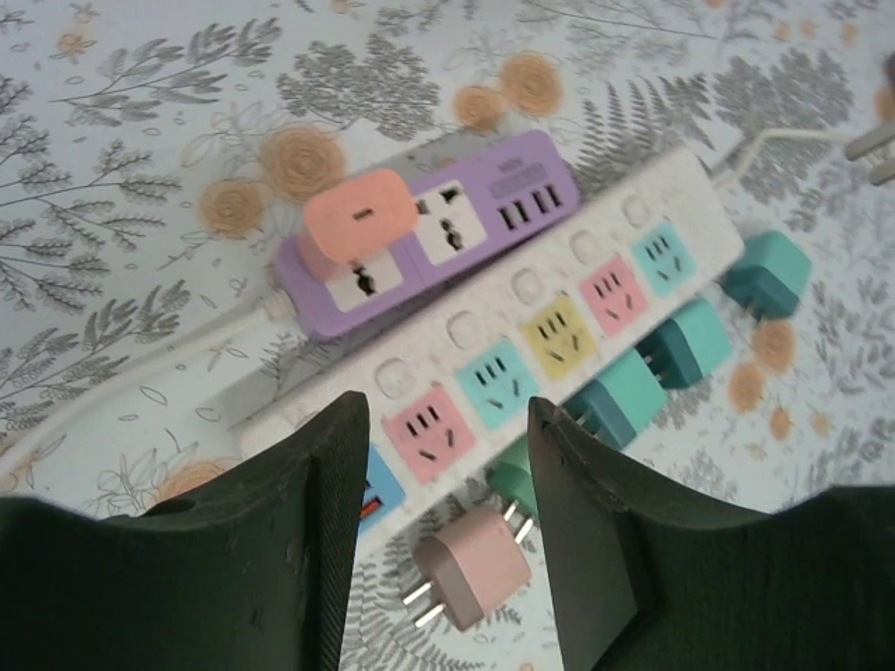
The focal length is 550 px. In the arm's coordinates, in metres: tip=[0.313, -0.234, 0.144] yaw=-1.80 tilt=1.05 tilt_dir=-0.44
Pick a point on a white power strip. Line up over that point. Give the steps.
White power strip: at (554, 311)
Where the gripper would land: (358, 409)
Gap right in the picture ≈ 0.095 m
Gap up in the picture ≈ 0.050 m
Picture right, in the arm's axes = (cos(yaw), sin(yaw)) = (cos(-1.80), sin(-1.80)) = (-0.227, -0.974)
Picture up, in the arm's axes = (-sin(yaw), cos(yaw)) = (0.974, -0.227)
Move = gap right × picture right + gap up × picture up = 0.095 × (-0.227, -0.974) + 0.050 × (0.974, -0.227) = (0.027, -0.104) m
Goal = tip + move = (0.313, -0.234) + (0.027, -0.104) = (0.340, -0.338) m
Length of the move = √(0.027² + (-0.104)²) = 0.107 m
Lined up to begin with (within 0.02 m)? 0.107 ≥ 0.02, so no
